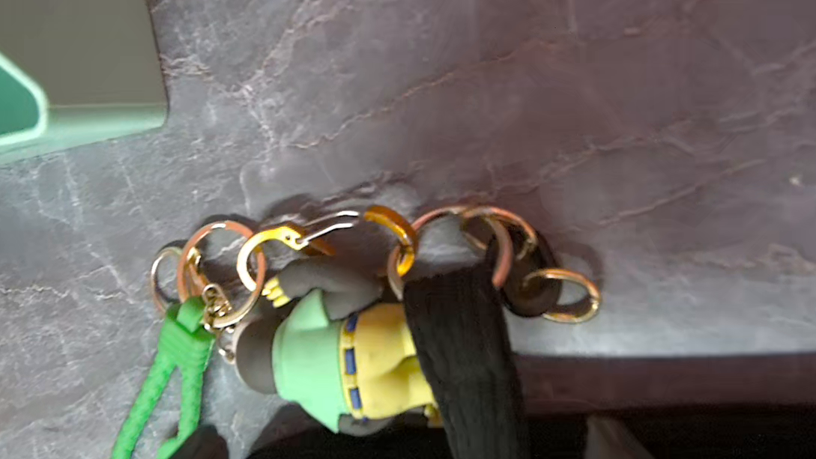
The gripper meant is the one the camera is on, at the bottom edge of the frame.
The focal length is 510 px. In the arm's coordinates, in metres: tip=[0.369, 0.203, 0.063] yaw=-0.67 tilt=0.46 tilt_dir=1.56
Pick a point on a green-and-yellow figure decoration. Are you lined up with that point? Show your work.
Green-and-yellow figure decoration: pixel (349, 356)
Spot straight below the gripper: (427, 398)
Error right in the picture ≈ -0.023 m
Error up in the picture ≈ 0.002 m
Picture right, in the arm's axes = (cos(yaw), sin(yaw)) = (cos(-0.67), sin(-0.67)) = (0.784, -0.621)
Picture up, in the arm's axes = (-sin(yaw), cos(yaw)) = (0.621, 0.784)
Move = error right × picture right + error up × picture up = -0.023 × (0.784, -0.621) + 0.002 × (0.621, 0.784) = (-0.017, 0.016) m
Target = tip + move = (0.369, 0.203) + (-0.017, 0.016) = (0.352, 0.219) m
Length of the move = √((-0.017)² + 0.016²) = 0.023 m
Lined up (within 0.02 m)? 0.023 ≥ 0.02, so no
